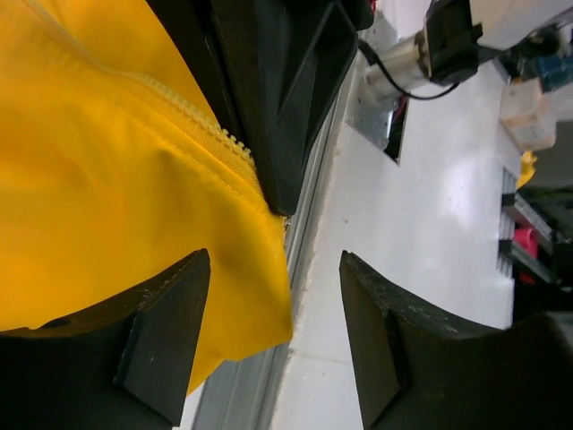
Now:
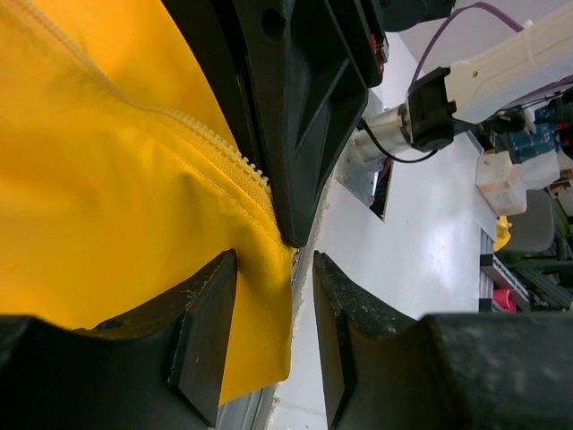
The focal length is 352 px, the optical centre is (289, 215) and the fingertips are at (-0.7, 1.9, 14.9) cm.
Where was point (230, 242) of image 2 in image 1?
[216, 220]
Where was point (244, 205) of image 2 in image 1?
[228, 181]
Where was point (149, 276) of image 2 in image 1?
[138, 259]
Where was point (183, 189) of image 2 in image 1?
[162, 167]
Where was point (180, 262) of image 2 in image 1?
[167, 245]
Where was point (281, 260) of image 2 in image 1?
[271, 230]
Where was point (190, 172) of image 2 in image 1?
[167, 148]
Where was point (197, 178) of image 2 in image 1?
[175, 155]
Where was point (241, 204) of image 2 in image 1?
[224, 180]
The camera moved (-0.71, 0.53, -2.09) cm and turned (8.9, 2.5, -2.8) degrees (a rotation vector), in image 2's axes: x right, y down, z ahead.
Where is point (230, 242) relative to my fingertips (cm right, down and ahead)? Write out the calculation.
Match in image 1: (216, 220)
Lens distortion: small
Corrected for the turn = (216, 220) rotated by (-8.9, -2.5, 2.8) degrees = (197, 272)
Parallax in x = 197 − 230 = -33 px
Pixels from centre = 197 − 289 = -92 px
Depth = (focal length × move right − pixels from centre × move ahead) ÷ parallax = (352 × (-0.71) − (-92) × (-2.09)) ÷ (-33) = (-249.92 − 192.28) ÷ (-33) = -442.2 ÷ (-33) = 13.4 cm
Right of the camera = (x − centre x) × depth ÷ focal length = (230 − 289) × 13.4 ÷ 352 = -2.2 cm
Down from the camera = (y − centre y) × depth ÷ focal length = (242 − 215) × 13.4 ÷ 352 = 1.0 cm
From the fingertips = (right, down, depth) − fingertips = (-2.2, 1.0, 13.4) − (-0.7, 1.9, 14.9) = (-1.5, -0.9, -1.5) cm
Between the fingers? maybe
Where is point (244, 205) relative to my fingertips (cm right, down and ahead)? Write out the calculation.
Match in image 1: (228, 181)
Lens distortion: small
Corrected for the turn = (228, 181) rotated by (-8.9, -2.5, 2.8) degrees = (213, 232)
Parallax in x = 213 − 244 = -31 px
Pixels from centre = 213 − 289 = -76 px
Depth = (focal length × move right − pixels from centre × move ahead) ÷ parallax = (352 × (-0.71) − (-76) × (-2.09)) ÷ (-31) = (-249.92 − 158.84) ÷ (-31) = -408.76 ÷ (-31) = 13.2 cm
Right of the camera = (x − centre x) × depth ÷ focal length = (244 − 289) × 13.2 ÷ 352 = -1.7 cm
Down from the camera = (y − centre y) × depth ÷ focal length = (205 − 215) × 13.2 ÷ 352 = -0.4 cm
From the fingertips = (right, down, depth) − fingertips = (-1.7, -0.4, 13.2) − (-0.7, 1.9, 14.9) = (-1.0, -2.3, -1.7) cm
Between the fingers? no
